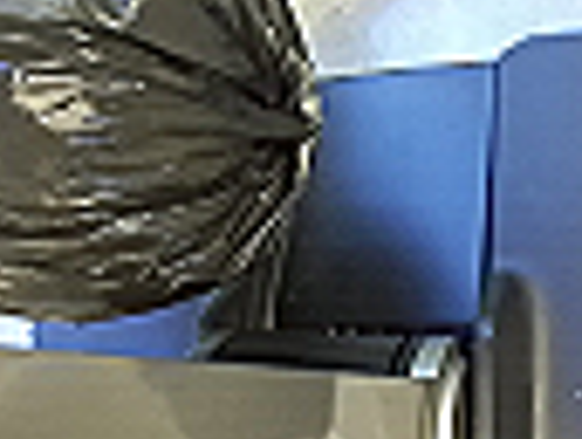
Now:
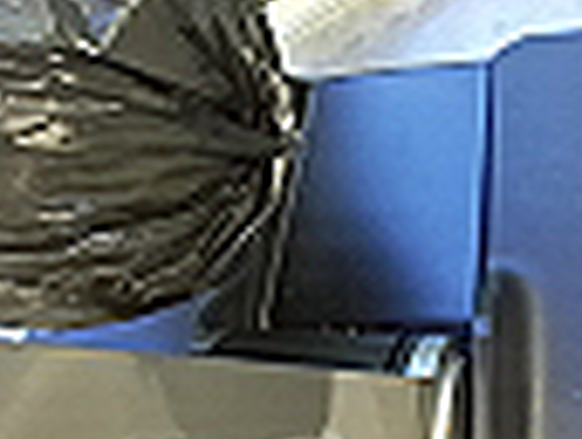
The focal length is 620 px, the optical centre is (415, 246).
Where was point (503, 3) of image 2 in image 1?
out of view
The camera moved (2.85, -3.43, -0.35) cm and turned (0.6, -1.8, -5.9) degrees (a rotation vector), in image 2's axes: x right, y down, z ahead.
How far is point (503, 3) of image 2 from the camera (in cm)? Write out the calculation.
Match in image 1: out of view, so can't triangulate
Depth ≈ 79.2 cm
